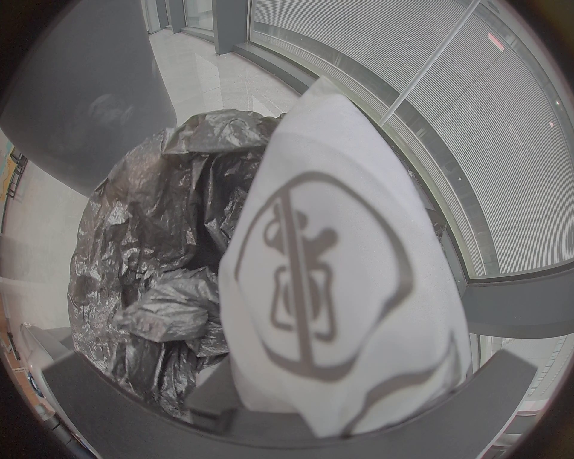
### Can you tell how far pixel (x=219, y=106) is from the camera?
13.6in

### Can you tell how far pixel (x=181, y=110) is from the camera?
12.9in

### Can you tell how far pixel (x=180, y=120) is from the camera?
12.4in

